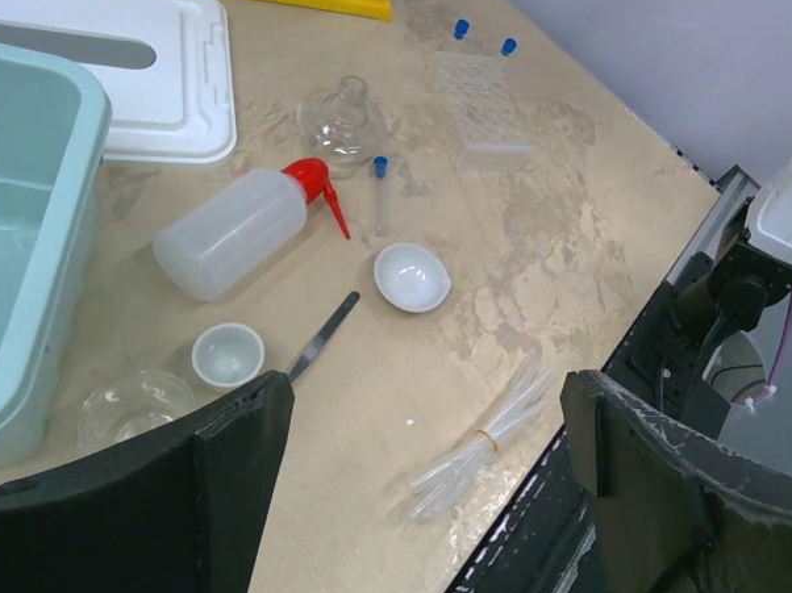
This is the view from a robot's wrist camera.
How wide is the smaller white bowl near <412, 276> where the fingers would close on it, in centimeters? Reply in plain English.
To grasp the smaller white bowl near <412, 276>, the gripper must open about 6.5 centimeters.
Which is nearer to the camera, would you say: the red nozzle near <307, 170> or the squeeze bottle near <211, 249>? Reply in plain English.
Looking at the red nozzle near <307, 170> and the squeeze bottle near <211, 249>, what sits nearer the lens is the squeeze bottle.
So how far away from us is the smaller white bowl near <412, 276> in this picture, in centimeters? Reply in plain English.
Along the camera's viewing axis, the smaller white bowl near <412, 276> is 48.2 centimeters out.
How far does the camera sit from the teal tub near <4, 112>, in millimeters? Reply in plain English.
The distance from the camera to the teal tub near <4, 112> is 319 millimeters.
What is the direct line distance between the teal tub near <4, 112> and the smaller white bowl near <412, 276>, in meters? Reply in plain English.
Measured point to point, the teal tub near <4, 112> and the smaller white bowl near <412, 276> are 0.287 meters apart.
